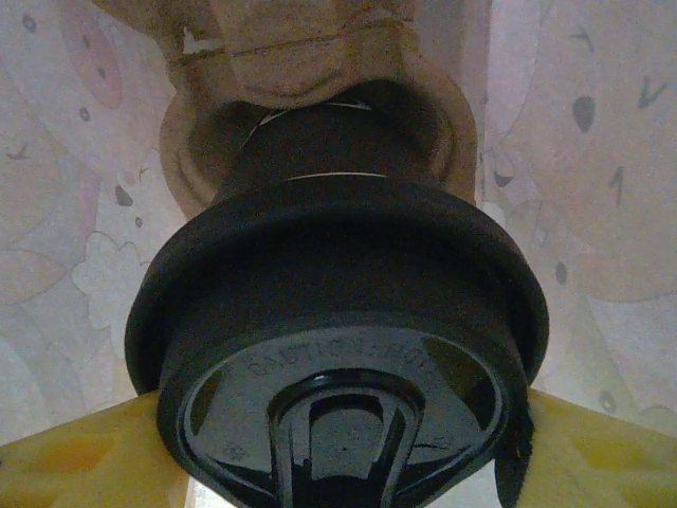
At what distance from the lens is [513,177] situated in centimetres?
11.8

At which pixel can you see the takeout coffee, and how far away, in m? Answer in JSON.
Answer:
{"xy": [339, 316], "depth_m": 0.061}

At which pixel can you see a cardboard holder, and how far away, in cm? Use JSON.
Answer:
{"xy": [307, 62], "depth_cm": 11.4}

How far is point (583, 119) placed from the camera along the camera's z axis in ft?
0.277

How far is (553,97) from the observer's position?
0.093 meters

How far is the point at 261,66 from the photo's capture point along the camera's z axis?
115 millimetres

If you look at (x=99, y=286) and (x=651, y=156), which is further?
(x=99, y=286)

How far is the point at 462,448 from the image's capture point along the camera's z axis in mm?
84

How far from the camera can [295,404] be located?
7.0cm

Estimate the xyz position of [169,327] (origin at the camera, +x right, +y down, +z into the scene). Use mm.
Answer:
(-30, 13, 77)

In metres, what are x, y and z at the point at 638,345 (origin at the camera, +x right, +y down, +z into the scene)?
(0.058, 0.017, 0.079)

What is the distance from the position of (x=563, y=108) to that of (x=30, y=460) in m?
0.120

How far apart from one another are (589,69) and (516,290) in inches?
1.79

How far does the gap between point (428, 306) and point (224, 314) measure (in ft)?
0.105

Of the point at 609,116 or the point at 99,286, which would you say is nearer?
the point at 609,116

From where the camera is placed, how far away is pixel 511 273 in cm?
7.5

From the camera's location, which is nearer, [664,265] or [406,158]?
[664,265]

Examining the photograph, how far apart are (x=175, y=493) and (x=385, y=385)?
0.051 metres

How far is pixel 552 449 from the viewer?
6.7 cm
